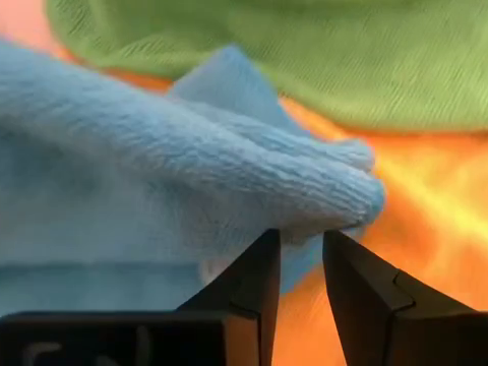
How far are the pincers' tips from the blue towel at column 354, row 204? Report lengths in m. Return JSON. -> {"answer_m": 0.022}
